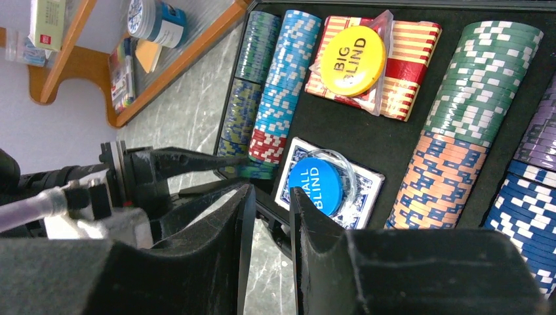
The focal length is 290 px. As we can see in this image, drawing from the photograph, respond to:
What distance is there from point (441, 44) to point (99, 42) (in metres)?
0.770

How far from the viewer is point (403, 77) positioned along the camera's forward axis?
0.193 metres

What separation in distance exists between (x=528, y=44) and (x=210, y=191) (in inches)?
9.37

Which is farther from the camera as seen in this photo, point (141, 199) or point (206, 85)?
point (206, 85)

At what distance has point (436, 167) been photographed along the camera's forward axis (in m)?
0.171

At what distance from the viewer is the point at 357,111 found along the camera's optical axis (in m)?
0.225

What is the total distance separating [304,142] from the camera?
253mm

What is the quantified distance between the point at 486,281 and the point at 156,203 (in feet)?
0.709

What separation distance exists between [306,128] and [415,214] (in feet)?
0.389

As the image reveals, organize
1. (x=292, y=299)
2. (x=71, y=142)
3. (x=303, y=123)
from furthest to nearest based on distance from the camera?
(x=71, y=142) → (x=292, y=299) → (x=303, y=123)

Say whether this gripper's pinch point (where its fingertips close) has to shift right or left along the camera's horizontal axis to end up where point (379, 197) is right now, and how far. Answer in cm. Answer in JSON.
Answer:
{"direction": "right", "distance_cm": 7.7}

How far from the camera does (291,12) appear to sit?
0.249 m

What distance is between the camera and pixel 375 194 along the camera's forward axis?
0.209 m

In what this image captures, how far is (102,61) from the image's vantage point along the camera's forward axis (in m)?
0.670

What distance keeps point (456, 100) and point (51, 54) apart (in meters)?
0.641

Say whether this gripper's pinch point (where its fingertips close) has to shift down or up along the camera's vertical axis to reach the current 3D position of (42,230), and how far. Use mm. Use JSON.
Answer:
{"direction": "down", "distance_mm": 31}

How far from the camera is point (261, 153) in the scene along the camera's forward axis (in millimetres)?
276

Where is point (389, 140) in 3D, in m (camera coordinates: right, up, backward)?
(0.078, 0.011, -0.207)

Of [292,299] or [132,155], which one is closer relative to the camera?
[132,155]

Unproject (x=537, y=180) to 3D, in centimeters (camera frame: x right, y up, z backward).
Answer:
(12.8, -1.2, -14.2)

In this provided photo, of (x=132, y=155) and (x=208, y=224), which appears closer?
(x=208, y=224)

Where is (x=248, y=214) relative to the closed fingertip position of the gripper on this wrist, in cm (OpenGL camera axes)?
(-1.0, -0.8, 2.1)

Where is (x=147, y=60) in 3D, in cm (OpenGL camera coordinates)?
(-26.2, 18.5, -54.5)

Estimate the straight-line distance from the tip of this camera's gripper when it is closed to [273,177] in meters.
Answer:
0.135

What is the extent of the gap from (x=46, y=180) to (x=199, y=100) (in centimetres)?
29.2

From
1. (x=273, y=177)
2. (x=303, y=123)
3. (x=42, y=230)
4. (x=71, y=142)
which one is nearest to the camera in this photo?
(x=42, y=230)

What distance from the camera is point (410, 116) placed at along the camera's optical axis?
0.198m
